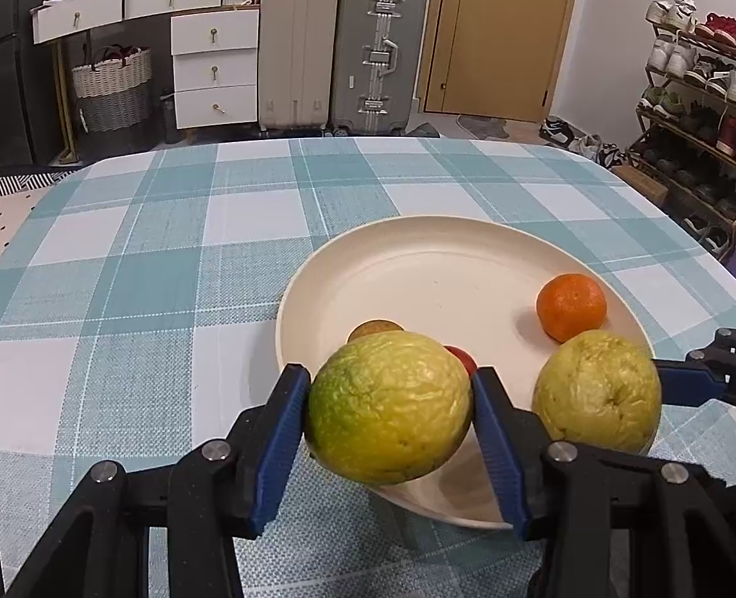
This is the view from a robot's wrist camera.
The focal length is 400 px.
Input: From the viewpoint of this shot, is the surface at x=101, y=13 under 250 centimetres away?
Output: Yes
Input: Depth to the surface at x=642, y=266, please. (in cm) Number only.
Output: 31.9
Input: Need the farther of the surface at x=210, y=109 and the surface at x=70, y=439 from the camera.
Output: surface at x=210, y=109
Input: ok so the surface at x=73, y=167 and the surface at x=710, y=225, which one is further away from the camera in this shot
Output: surface at x=73, y=167
Input: From the camera, how far is the surface at x=160, y=419? (in cm) Number only.
Output: 17.9
